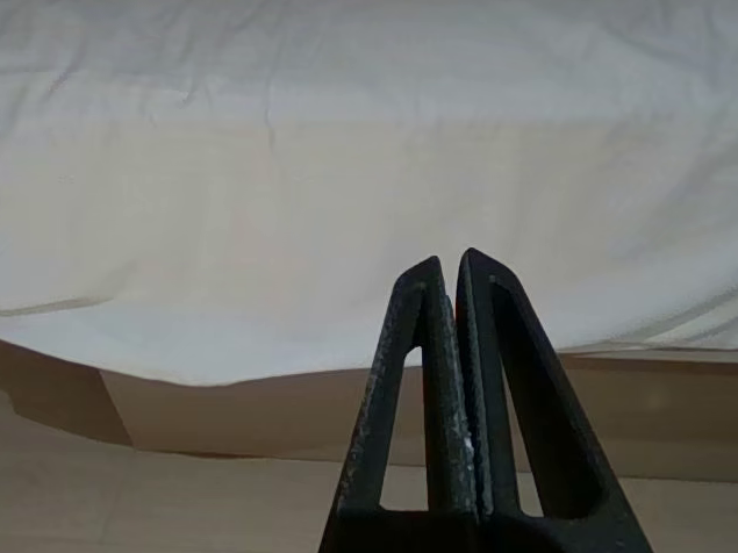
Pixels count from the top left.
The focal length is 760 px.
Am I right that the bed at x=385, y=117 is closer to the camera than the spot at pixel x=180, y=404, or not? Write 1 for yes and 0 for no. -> 1
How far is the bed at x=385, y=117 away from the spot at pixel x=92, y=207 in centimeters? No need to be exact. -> 25
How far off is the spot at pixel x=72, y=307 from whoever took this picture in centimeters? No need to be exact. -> 68
